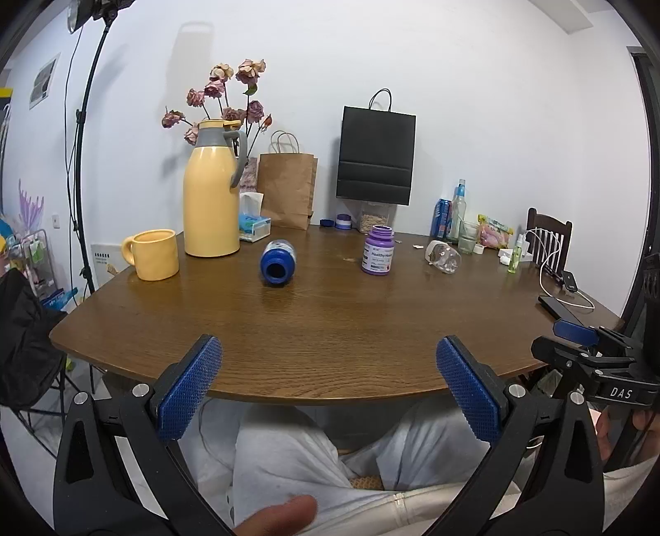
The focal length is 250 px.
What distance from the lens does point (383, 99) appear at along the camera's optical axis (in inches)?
31.52

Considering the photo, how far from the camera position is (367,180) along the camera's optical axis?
0.800 metres

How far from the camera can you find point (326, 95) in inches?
30.89

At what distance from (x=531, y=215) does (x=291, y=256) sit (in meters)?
1.170

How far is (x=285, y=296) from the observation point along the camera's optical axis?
0.410m

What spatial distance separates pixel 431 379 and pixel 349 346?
108mm

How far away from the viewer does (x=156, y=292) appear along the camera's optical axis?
1.164ft

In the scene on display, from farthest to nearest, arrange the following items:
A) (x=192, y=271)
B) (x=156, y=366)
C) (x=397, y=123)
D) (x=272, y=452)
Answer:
1. (x=397, y=123)
2. (x=192, y=271)
3. (x=272, y=452)
4. (x=156, y=366)

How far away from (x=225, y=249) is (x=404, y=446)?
21.57 inches

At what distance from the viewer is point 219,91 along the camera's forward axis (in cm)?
56.1

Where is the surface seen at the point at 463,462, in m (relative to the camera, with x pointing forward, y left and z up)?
(0.255, -0.206, -0.301)

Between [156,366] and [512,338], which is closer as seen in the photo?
[156,366]

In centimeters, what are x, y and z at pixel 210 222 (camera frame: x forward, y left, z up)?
(49.9, 25.1, 9.0)

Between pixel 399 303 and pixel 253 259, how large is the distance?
1.074 feet

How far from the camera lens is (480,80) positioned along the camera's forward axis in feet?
2.489

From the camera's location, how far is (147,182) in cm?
83.8

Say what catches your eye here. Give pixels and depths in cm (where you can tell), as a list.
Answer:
- yellow mug (153, 255): 37.4 cm
- purple bottle (378, 250): 51.3 cm
- blue bottle (279, 262): 41.5 cm
- clear glass cup (444, 257)
- yellow thermos (213, 206): 48.9 cm
- brown table (330, 330): 33.3 cm
